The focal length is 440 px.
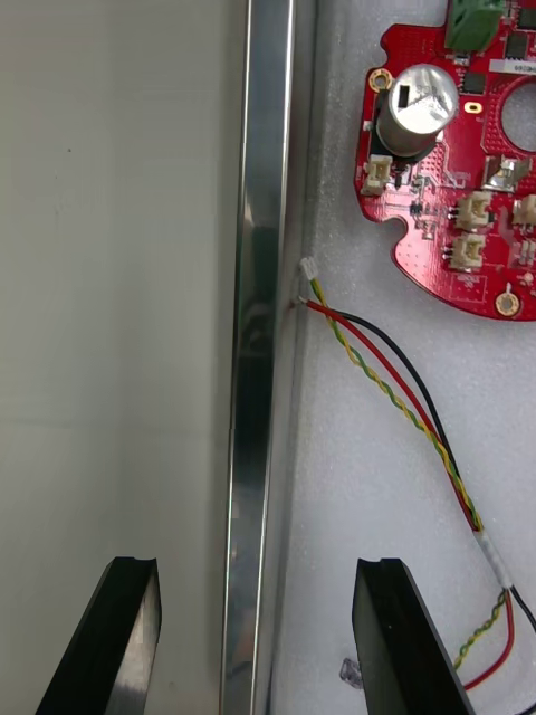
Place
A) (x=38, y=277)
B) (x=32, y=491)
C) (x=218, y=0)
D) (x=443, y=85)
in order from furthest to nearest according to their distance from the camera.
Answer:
(x=32, y=491), (x=38, y=277), (x=218, y=0), (x=443, y=85)

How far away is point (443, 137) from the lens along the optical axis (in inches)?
4.56

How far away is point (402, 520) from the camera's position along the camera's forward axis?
15.3 centimetres

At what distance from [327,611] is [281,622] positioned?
18mm

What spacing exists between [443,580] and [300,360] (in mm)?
98

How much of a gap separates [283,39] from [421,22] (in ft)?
0.146

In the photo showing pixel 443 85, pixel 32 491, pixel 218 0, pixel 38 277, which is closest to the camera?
pixel 443 85

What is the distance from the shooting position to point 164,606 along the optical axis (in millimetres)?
177

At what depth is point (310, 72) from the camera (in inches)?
4.70

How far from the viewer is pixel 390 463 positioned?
0.149m

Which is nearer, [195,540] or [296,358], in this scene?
[296,358]

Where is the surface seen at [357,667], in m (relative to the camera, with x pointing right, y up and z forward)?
(0.038, -0.120, 0.168)

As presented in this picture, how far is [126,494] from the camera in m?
0.164

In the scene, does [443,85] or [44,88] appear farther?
[44,88]

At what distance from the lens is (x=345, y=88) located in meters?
0.121

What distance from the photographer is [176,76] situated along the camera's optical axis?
0.416 feet

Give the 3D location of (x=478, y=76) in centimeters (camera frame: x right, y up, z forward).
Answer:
(5.8, 7.3, 11.4)

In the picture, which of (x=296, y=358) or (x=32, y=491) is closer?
(x=296, y=358)

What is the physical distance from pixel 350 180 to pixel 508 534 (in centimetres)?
13.1

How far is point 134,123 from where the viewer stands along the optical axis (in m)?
0.130

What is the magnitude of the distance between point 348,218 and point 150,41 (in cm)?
7.6

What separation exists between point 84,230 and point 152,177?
0.091 ft

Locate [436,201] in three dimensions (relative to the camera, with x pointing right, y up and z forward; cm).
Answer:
(4.7, 4.1, 11.6)
